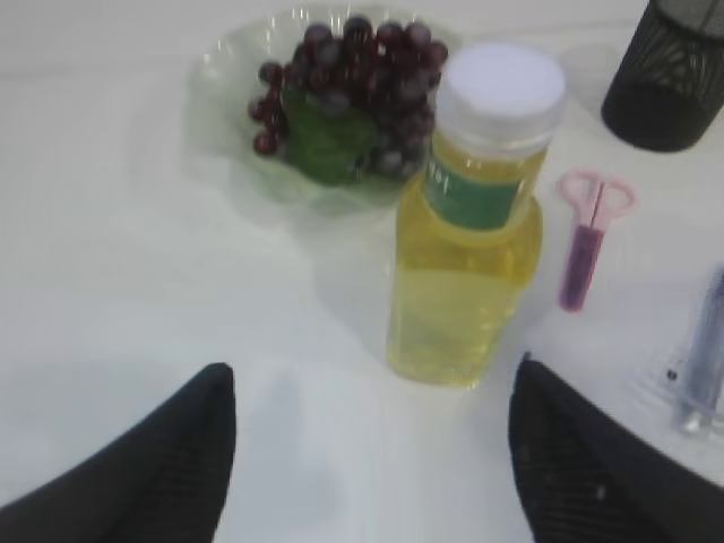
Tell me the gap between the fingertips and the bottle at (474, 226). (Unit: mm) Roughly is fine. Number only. 106
